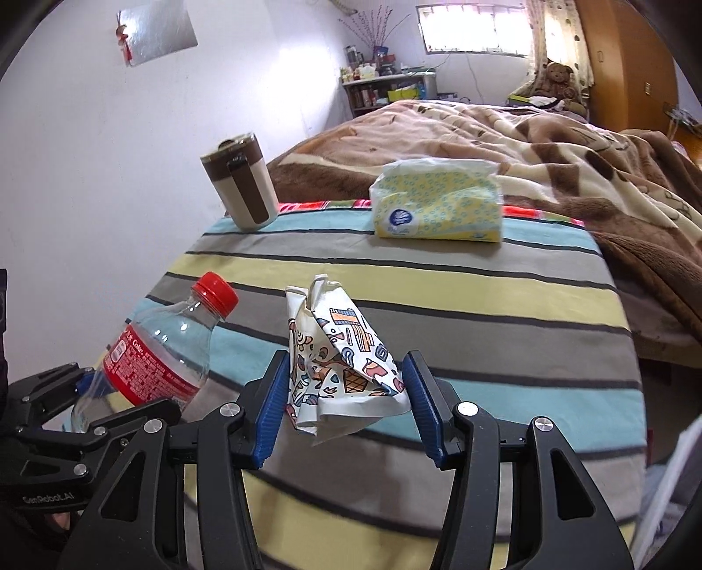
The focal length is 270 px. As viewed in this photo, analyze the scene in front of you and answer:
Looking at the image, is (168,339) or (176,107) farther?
(176,107)

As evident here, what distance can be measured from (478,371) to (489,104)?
2.53m

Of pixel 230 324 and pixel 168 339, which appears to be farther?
pixel 230 324

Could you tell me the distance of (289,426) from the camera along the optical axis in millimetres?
158

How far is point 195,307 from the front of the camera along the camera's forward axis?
14.4 cm

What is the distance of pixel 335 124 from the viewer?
1.85m

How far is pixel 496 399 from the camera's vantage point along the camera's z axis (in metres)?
0.14

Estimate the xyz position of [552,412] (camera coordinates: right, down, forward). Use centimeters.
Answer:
(12.8, 7.5, 11.7)

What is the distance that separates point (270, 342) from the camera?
214mm

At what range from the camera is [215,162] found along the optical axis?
0.29 meters

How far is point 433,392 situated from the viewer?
84mm

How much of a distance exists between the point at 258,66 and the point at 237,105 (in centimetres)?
32.7

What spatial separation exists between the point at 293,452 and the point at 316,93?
210.5 centimetres

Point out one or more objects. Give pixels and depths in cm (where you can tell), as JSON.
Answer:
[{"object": "bottle", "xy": [162, 350], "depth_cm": 11.6}, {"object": "yellow tissue pack", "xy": [434, 202], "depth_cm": 24.8}, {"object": "striped cloth", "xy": [438, 272], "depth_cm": 22.6}, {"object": "brown blanket", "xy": [570, 153]}, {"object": "crumpled patterned paper cup", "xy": [338, 359], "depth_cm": 10.5}]

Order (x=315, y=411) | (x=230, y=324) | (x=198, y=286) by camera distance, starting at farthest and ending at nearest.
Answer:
(x=230, y=324) > (x=198, y=286) > (x=315, y=411)

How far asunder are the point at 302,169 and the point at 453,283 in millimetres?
456

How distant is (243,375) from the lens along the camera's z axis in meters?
0.20

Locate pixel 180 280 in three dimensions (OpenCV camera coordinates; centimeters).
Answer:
(-22.9, -1.4, 32.8)
